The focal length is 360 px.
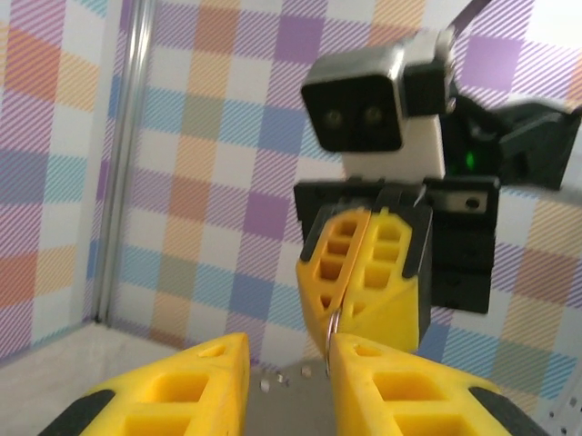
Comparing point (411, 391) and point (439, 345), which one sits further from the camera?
point (439, 345)

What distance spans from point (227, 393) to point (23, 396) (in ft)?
2.02

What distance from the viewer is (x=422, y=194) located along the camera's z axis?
0.17 metres

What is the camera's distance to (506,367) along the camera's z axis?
0.66 metres

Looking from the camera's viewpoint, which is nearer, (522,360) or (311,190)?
(311,190)

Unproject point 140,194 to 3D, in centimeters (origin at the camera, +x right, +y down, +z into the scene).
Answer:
(-32.3, -5.4, 79.1)

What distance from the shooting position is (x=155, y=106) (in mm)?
769

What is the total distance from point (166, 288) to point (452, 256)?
0.72 meters

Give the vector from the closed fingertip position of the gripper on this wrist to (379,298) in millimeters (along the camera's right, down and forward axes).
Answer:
(33, -6, 37)

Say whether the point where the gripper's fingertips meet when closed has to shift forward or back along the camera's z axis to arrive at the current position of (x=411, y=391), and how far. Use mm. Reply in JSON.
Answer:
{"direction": "back", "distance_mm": 20}

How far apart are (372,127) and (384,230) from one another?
0.151 feet

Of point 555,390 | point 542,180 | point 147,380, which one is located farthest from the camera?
point 555,390

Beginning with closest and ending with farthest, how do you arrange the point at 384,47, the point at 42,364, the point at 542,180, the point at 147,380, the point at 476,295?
the point at 147,380 → the point at 384,47 → the point at 476,295 → the point at 542,180 → the point at 42,364

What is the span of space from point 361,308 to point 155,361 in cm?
63.6

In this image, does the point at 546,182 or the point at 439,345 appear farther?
the point at 439,345

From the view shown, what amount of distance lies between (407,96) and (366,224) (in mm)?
56

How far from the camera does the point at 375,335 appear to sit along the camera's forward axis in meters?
0.13

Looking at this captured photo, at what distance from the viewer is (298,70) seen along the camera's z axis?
2.291 ft

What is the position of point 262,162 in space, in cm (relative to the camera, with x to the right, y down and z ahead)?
(-4.8, -11.7, 73.1)

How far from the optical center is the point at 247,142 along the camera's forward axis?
0.73 m

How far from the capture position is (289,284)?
0.74m

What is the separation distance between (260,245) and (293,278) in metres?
0.10

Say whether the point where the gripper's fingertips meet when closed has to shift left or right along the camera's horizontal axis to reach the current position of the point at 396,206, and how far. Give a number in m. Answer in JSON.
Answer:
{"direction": "right", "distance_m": 0.049}

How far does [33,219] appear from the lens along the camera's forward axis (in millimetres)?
610

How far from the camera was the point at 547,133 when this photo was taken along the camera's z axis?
231 mm

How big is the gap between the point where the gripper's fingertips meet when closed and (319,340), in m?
0.04

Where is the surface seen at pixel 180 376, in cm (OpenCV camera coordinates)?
(-2.1, 3.2, 7.1)
